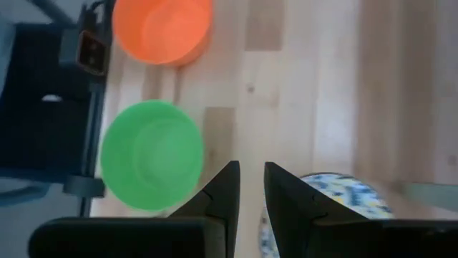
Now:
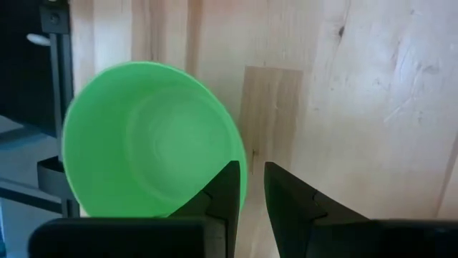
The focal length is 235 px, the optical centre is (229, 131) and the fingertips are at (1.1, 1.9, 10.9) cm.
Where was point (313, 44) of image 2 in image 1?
[239, 95]
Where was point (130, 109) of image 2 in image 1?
[138, 132]
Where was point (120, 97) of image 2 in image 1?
[134, 123]
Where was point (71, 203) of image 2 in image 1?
[85, 201]
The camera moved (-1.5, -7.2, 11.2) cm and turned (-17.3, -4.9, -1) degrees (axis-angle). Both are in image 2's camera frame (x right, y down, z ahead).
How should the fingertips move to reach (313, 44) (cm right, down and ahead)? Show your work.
Match in image 1: (239, 95)
Lens distortion: small
With the camera's turn undone = (239, 95) rotated by (17.3, 4.9, 1) degrees = (263, 16)
Parallax in x = 263 - 313 = -50 px
Pixels from centre = 263 - 229 = 34 px
Depth = (focal length * move right - pixels from centre * move ahead) / parallax = (235 * (-1.5) - 34 * 11.2) / (-50) = (-352.5 - 380.8) / (-50) = -733.3 / (-50) = 14.7 cm
Right of the camera = (x - centre x) * depth / focal length = (313 - 229) * 14.7 / 235 = 5.3 cm
Down from the camera = (y - centre y) * depth / focal length = (44 - 131) * 14.7 / 235 = -5.4 cm
Offset = (right, down, depth) - fingertips = (5.3, -5.4, 14.7) - (1.1, 1.9, 10.9) = (4.2, -7.3, 3.8) cm
Is that point where the fingertips would close? no
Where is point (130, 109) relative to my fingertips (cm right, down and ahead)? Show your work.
Match in image 1: (138, 132)
Lens distortion: small
With the camera's turn undone = (138, 132) rotated by (17.3, 4.9, 1) degrees = (158, 58)
Parallax in y = 58 - 109 = -51 px
Pixels from centre = 58 - 131 = -73 px
Depth = (focal length * move down - pixels from centre * move ahead) / parallax = (235 * (-7.2) - (-73) * 11.2) / (-51) = (-1692 - (-817.6)) / (-51) = -874.4 / (-51) = 17.1 cm
Right of the camera = (x - centre x) * depth / focal length = (130 - 229) * 17.1 / 235 = -7.2 cm
Down from the camera = (y - centre y) * depth / focal length = (109 - 131) * 17.1 / 235 = -1.6 cm
Offset = (right, down, depth) - fingertips = (-7.2, -1.6, 17.1) - (1.1, 1.9, 10.9) = (-8.3, -3.5, 6.2) cm
Is that point where the fingertips would close? no
